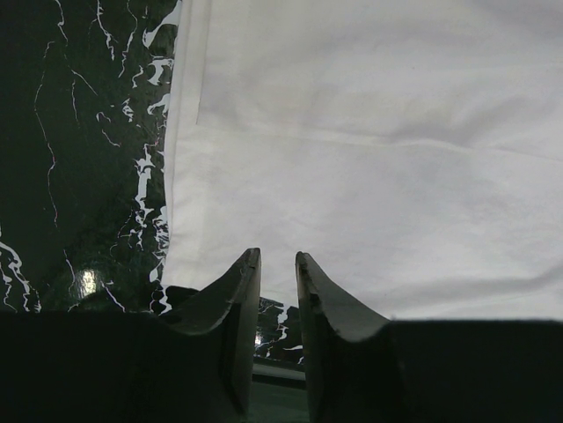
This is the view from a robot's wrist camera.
the white fabric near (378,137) lateral side vs the fingertips = right
forward distance from the fingertips along the gripper's pointing direction to the white fabric (cm) = 8.7
